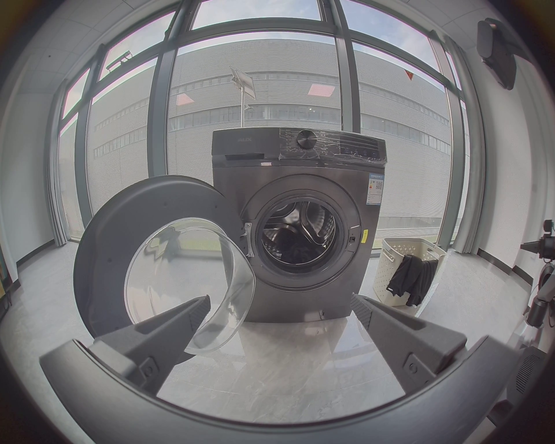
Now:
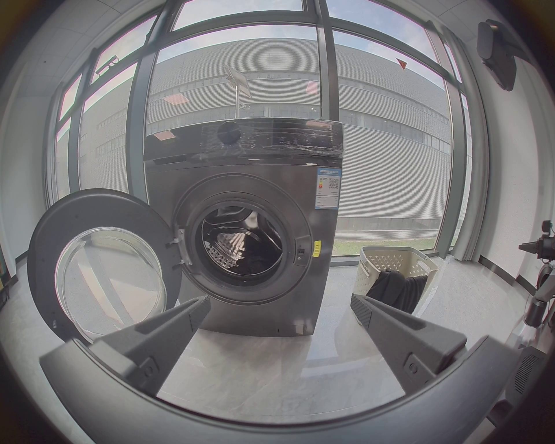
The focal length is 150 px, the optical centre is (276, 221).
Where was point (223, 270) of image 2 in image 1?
[277, 261]
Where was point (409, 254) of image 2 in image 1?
[420, 244]
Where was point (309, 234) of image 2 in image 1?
[360, 224]
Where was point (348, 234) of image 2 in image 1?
hidden
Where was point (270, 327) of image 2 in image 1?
[315, 312]
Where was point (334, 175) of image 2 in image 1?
[380, 179]
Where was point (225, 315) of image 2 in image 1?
[276, 304]
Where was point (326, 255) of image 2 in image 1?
[370, 242]
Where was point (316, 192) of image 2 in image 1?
[367, 191]
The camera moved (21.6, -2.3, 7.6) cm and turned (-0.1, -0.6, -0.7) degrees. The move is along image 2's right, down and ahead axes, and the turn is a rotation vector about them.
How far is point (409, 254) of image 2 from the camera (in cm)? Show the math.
Same point in image 1: (420, 244)
Lens distortion: too large to triangulate
Estimated depth: about 68.2 cm
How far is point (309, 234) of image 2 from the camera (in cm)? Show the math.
Same point in image 1: (360, 224)
Lens distortion: too large to triangulate
Estimated depth: about 42.9 cm
